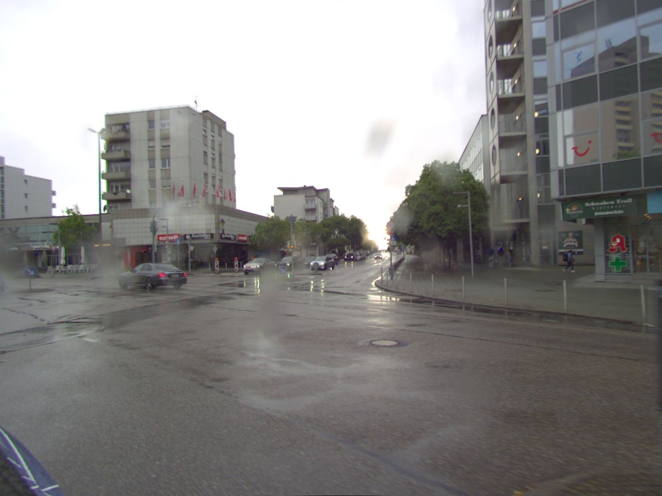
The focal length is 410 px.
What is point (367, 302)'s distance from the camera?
16611 millimetres

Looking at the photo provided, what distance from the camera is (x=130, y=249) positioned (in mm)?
55516

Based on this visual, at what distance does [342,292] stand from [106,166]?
2260 inches

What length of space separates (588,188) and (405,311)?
12897 millimetres

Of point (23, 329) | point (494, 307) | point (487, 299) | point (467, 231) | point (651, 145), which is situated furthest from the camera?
point (467, 231)

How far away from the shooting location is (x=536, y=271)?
107 ft

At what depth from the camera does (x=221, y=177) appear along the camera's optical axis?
7188 centimetres

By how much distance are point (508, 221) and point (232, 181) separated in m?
52.3

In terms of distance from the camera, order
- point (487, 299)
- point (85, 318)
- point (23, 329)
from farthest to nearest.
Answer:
1. point (487, 299)
2. point (85, 318)
3. point (23, 329)

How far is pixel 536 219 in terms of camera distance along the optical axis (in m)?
36.5

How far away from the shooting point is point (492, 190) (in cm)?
4071

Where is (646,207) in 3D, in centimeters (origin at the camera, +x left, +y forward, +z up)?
(-1571, 2002, 197)

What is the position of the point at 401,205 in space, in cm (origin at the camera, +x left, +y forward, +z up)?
(-726, 4226, 427)

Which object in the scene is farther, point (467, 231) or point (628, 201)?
point (467, 231)

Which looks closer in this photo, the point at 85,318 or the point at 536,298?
the point at 85,318

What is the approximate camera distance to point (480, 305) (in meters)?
15.0

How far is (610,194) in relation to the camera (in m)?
19.7

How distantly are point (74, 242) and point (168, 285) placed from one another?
4158 centimetres

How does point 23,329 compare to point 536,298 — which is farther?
point 536,298

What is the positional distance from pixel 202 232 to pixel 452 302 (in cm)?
4183

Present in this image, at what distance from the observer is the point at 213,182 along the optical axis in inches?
2710

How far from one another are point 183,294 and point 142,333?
1477 inches

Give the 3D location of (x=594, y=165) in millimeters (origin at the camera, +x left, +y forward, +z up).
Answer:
(-12772, 19559, 3883)
